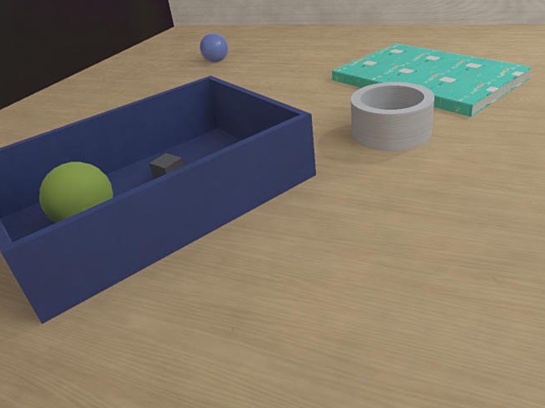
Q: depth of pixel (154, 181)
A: 15.6 inches
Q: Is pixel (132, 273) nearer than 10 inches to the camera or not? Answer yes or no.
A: no
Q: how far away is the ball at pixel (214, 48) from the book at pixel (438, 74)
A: 16.5 inches
